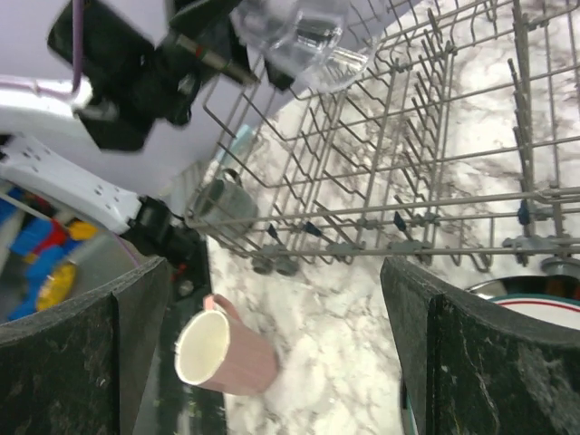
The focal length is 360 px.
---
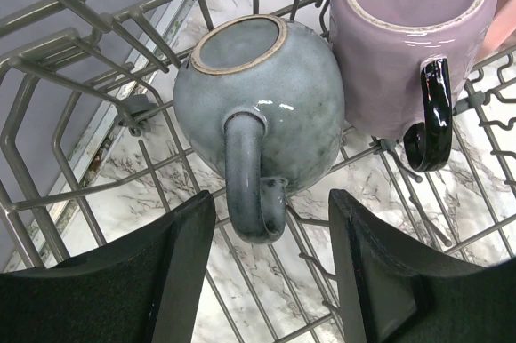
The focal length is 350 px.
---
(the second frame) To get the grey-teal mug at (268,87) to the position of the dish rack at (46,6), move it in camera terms 74 mm to the left, 21 mm up and 40 mm back.
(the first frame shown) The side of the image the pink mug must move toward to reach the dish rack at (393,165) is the right.
